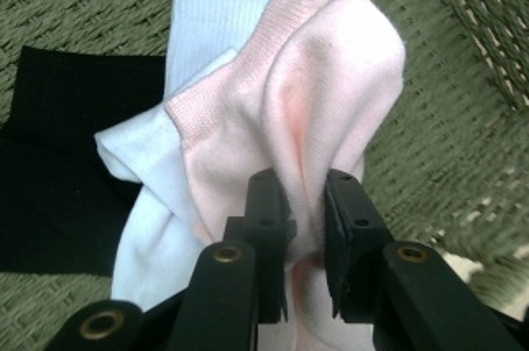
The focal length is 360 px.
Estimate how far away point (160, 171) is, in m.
0.18
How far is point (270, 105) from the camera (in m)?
0.10
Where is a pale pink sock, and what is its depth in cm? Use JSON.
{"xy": [285, 113], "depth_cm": 10.3}
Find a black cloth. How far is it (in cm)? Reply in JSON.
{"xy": [25, 204], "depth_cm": 17.5}
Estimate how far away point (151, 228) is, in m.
0.18
